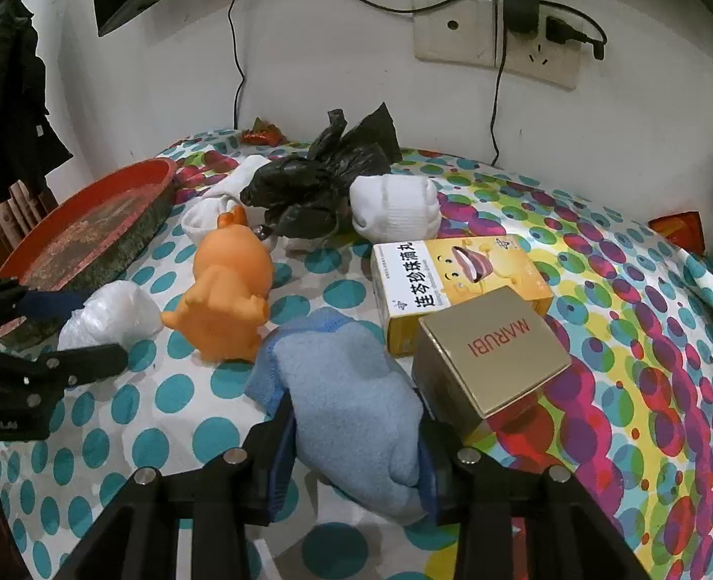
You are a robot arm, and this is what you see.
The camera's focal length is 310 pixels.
Q: How far is the surface at (322, 493) from where the picture was taken? Round it.
A: Looking through the camera, the surface at (322, 493) is about 10 cm away.
Q: Are the camera and the surface at (249, 282) separated by more than 30 cm? (Y/N)
A: N
Q: How far does the camera sit from the surface at (289, 345)? Round it.
A: Seen from the camera, the surface at (289, 345) lies at a depth of 11 cm.
Q: How far away does the surface at (306, 458) sit from the point where this was shot? Round it.
A: The surface at (306, 458) sits 9 cm from the camera.
Q: Work out how far the surface at (344, 377) is from the camera's viewpoint. Round it.
A: The camera is separated from the surface at (344, 377) by 10 cm.
